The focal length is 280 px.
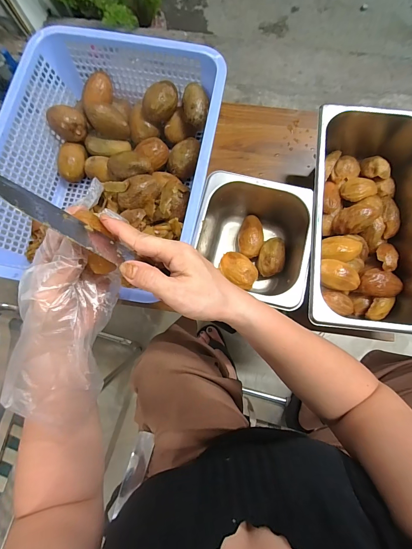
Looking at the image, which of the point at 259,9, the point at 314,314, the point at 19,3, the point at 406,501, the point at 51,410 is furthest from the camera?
the point at 259,9

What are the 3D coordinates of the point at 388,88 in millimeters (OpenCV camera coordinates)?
(705, -719, 1066)

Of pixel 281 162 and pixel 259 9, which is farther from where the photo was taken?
pixel 259 9

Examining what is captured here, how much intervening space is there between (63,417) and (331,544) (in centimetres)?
24.6

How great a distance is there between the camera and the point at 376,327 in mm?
330

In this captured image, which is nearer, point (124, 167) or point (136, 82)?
point (124, 167)

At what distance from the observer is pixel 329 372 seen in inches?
11.05

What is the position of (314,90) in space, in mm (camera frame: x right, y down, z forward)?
(423, -709, 1085)

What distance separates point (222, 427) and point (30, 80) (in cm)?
60.6

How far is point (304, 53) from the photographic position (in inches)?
43.97

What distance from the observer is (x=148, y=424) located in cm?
45.2

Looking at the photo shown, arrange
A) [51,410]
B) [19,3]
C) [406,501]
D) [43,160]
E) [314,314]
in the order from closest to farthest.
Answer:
1. [406,501]
2. [51,410]
3. [314,314]
4. [43,160]
5. [19,3]

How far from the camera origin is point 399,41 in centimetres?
143.0

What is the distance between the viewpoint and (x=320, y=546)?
0.582 feet

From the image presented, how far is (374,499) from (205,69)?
0.549 metres

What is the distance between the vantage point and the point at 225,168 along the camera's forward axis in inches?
19.88

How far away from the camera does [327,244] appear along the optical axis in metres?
0.413

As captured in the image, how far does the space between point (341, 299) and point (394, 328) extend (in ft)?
0.285

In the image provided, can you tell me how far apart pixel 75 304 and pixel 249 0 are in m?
2.000

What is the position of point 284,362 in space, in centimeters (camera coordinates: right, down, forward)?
(8.1, 9.1, 28.4)

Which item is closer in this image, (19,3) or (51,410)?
(51,410)

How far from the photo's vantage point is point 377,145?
1.537 feet

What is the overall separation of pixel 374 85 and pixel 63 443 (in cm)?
143.4
